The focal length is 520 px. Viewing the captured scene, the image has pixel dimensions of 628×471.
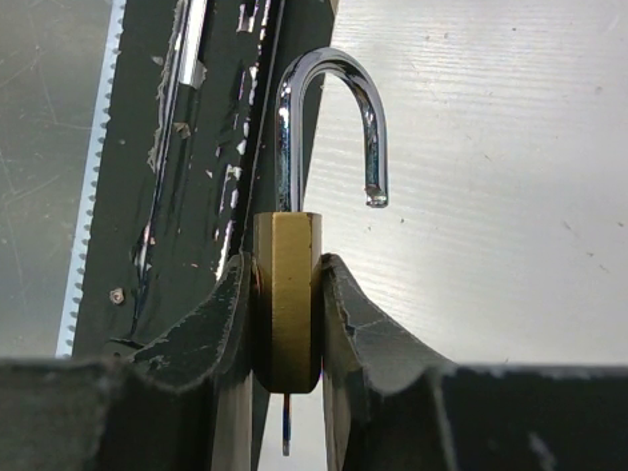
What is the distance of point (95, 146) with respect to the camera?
0.37 m

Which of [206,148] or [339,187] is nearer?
[339,187]

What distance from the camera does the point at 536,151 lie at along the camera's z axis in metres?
0.28

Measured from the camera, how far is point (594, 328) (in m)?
0.27

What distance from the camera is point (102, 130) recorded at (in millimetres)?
371

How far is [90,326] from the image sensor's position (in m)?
0.38

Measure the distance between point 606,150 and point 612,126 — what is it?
0.01m

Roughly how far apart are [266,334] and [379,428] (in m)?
0.06

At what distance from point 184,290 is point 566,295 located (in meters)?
0.23

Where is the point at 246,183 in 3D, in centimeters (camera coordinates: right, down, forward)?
(-4.5, -3.4, 33.9)

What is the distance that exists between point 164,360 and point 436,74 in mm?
263

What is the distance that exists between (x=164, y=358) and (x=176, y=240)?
0.934 feet

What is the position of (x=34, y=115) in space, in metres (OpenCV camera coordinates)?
(-0.219, -0.094, 0.393)

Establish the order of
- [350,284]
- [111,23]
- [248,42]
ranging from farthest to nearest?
[111,23], [248,42], [350,284]

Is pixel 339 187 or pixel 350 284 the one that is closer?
pixel 350 284

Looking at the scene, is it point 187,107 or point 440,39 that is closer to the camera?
point 440,39

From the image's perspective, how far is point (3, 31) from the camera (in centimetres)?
40.2

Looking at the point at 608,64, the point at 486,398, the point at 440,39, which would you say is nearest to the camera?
the point at 486,398

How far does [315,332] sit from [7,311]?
1.248ft

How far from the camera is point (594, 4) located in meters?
0.27

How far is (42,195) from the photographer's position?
15.38 inches

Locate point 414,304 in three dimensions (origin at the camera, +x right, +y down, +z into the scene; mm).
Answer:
(57, 39, 303)

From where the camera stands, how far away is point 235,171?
1.108 feet
